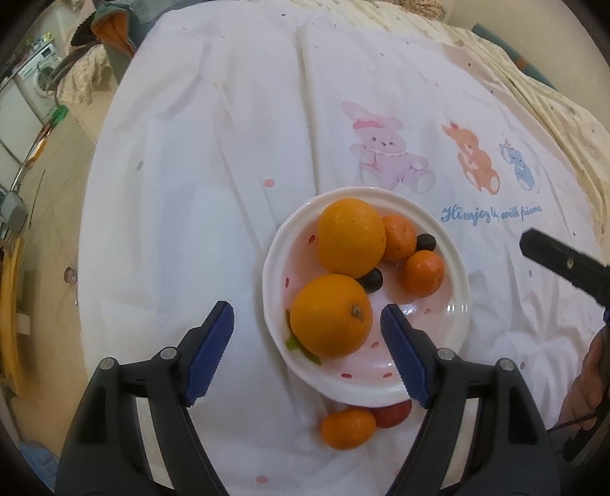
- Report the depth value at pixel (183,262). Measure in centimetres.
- The camera is 17.4 centimetres from pixel (183,262).
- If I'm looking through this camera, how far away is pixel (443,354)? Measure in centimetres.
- Its depth is about 6.8 centimetres.
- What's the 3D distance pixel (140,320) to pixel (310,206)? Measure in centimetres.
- Roughly 17.5 centimetres in a straight line.
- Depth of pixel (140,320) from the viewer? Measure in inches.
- Roughly 5.7 inches from the viewpoint.
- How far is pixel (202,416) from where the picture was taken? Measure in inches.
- It's about 5.1 inches away.
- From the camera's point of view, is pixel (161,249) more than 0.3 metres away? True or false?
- false
